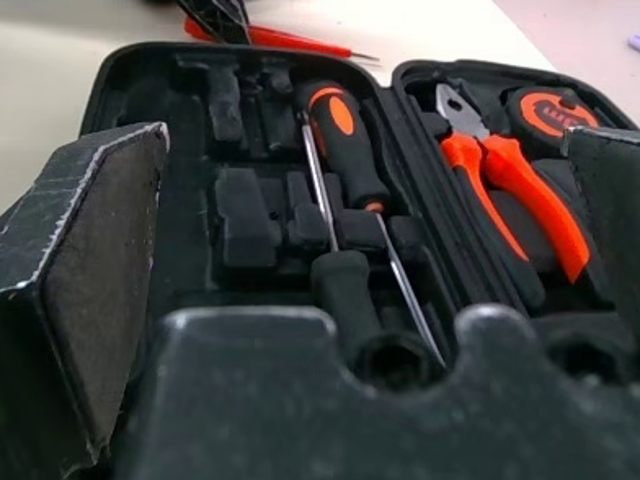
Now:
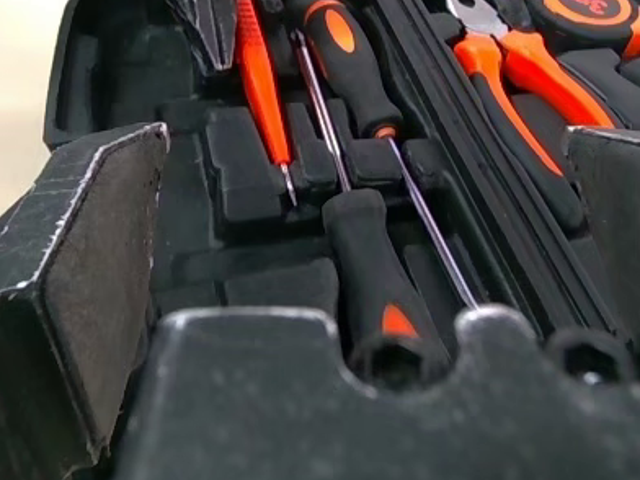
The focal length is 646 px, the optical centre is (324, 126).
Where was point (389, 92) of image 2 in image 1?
[380, 173]
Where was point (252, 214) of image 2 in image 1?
[248, 262]
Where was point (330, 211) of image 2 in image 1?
[319, 266]
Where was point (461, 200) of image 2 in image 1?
[436, 271]
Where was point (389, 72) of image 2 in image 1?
[381, 157]
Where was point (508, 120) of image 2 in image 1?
[484, 209]
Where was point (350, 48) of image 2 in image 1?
[349, 130]
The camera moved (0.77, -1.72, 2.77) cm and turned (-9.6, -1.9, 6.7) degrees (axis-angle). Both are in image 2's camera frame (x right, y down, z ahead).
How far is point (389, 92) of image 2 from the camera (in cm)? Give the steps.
Same point in image 1: (380, 173)
Lens distortion: small
Corrected for the turn = (380, 173) rotated by (9.6, 1.9, -6.7) degrees = (401, 57)
Shift in y = 57 - 92 = -35 px
Pixels from centre = 57 - 126 = -69 px
Depth = (focal length · move down - pixels from centre · move ahead) / shift = (646 · (-1.72) - (-69) · 2.77) / (-35) = (-1111.12 - (-191.13)) / (-35) = -919.99 / (-35) = 26.3 cm
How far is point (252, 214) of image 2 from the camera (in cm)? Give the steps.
Same point in image 1: (248, 262)
Lens distortion: small
Corrected for the turn = (248, 262) rotated by (9.6, 1.9, -6.7) degrees = (281, 158)
Shift in y = 158 - 214 = -56 px
Pixels from centre = 158 - 126 = 32 px
Depth = (focal length · move down - pixels from centre · move ahead) / shift = (646 · (-1.72) - 32 · 2.77) / (-56) = (-1111.12 - 88.64) / (-56) = -1199.76 / (-56) = 21.4 cm
